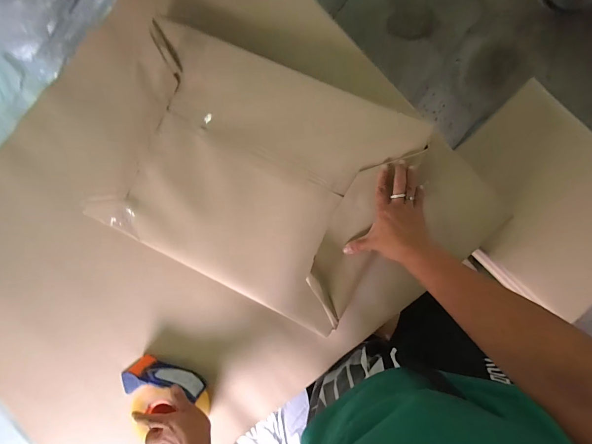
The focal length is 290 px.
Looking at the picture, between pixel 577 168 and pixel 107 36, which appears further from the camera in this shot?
pixel 577 168

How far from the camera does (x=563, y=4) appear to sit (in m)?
1.100

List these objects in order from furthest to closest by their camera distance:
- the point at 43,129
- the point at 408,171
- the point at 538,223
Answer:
the point at 538,223, the point at 43,129, the point at 408,171

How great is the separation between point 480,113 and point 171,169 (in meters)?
1.280

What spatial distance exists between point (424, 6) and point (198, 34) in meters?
1.185

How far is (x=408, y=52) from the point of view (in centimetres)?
127.8

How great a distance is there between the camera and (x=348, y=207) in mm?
474

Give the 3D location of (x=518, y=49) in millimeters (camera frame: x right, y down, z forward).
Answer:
(886, -689, 1155)

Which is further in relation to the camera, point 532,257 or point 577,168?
point 532,257

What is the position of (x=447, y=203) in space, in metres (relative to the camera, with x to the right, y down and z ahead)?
(0.258, -0.031, 0.493)

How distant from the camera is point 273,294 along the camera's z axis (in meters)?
0.511

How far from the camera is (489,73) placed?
1.196m

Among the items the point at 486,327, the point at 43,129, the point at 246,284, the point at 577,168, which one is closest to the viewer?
the point at 486,327

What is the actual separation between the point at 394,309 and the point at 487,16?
129.7 centimetres

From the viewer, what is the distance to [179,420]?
0.480m

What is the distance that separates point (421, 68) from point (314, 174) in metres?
1.132

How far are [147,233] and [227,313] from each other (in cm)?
20.8

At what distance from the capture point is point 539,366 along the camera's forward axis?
25.1 cm

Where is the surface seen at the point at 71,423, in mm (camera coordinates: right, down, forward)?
(-604, 543, 781)

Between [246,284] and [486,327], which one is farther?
[246,284]

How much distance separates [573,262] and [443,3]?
1109 millimetres

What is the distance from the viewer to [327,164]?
0.464 meters

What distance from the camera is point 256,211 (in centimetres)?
49.7
